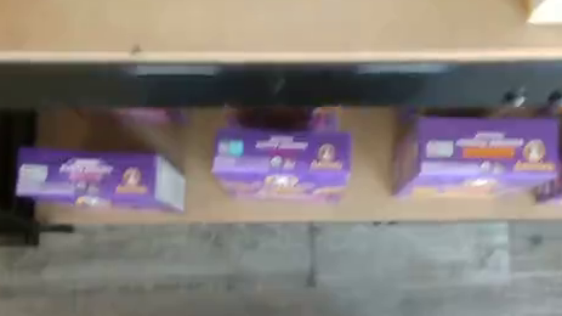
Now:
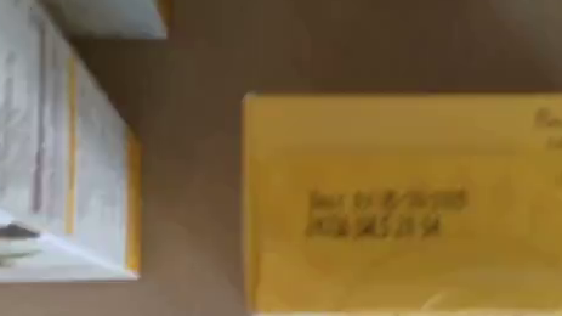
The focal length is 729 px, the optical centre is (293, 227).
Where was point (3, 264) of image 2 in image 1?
out of view
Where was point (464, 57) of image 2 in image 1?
out of view
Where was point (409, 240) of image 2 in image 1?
out of view
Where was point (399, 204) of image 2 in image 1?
out of view
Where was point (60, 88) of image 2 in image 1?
out of view
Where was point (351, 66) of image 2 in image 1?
out of view
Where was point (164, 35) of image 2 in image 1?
out of view
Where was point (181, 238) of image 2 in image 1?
out of view
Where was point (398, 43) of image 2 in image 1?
out of view
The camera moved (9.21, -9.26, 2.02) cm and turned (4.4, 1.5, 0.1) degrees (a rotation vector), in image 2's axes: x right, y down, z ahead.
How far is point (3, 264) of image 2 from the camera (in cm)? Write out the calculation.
Same point in image 1: out of view, so can't triangulate
Depth ≈ 20.4 cm
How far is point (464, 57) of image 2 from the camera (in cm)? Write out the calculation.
Same point in image 1: out of view, so can't triangulate
Depth ≈ 29.4 cm
